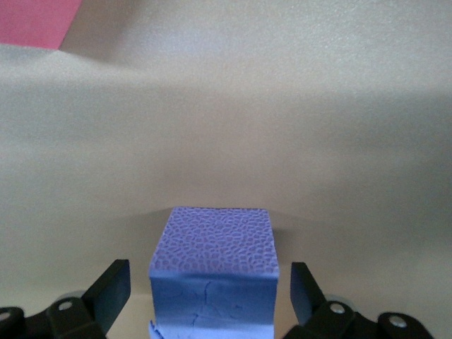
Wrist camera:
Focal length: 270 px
Operator: For someone behind the camera facing the same way, is the red block at <30, 22> on their left-hand side?
Robot: yes
Operator: With respect to the red block at <30, 22>, does a rightward slide of the gripper in the camera image move it away from it or toward it?
Robot: away from it
